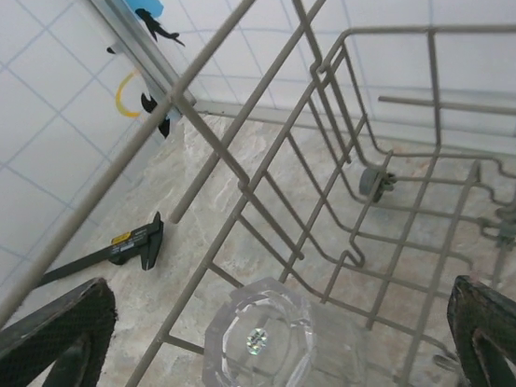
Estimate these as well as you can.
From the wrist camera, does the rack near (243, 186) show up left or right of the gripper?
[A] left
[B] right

A

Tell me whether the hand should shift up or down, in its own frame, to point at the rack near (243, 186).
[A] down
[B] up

A

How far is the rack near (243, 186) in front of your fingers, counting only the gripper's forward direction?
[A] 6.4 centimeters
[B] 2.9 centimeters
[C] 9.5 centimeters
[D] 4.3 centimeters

C

